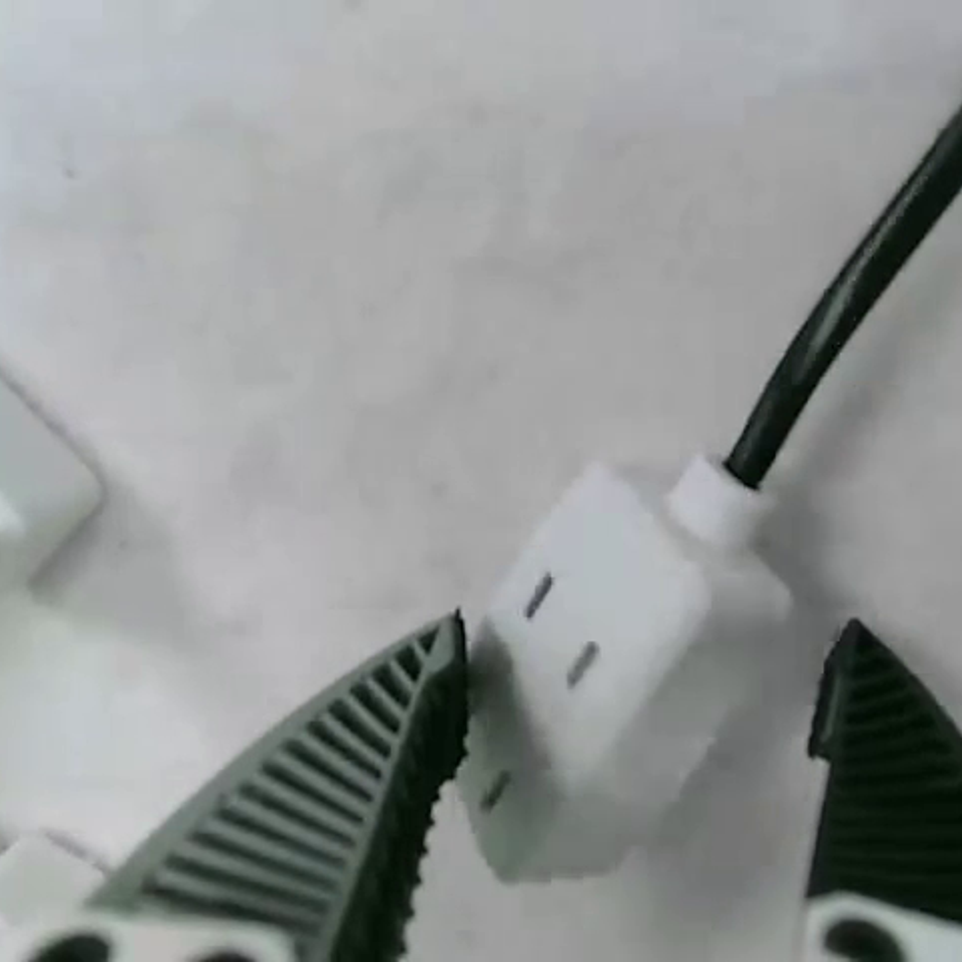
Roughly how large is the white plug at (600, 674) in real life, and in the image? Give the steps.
True span ≈ 5.9 cm
Edge pixels: (475, 831), (748, 490)
Apparent span = √((748 − 475)² + (831 − 490)²) = 437 px
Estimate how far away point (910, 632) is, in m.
0.125
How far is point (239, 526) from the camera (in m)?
0.140
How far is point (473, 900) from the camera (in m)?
0.156
